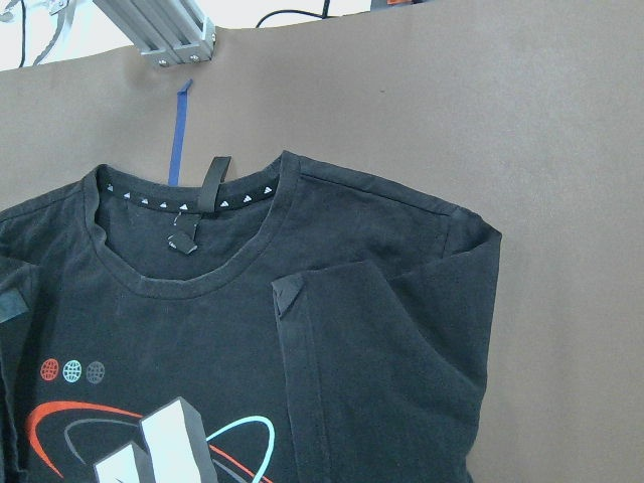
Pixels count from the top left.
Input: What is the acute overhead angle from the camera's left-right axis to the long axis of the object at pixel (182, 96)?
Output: 85°
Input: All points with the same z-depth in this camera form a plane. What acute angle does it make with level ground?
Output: 21°
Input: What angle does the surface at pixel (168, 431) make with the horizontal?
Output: 1°
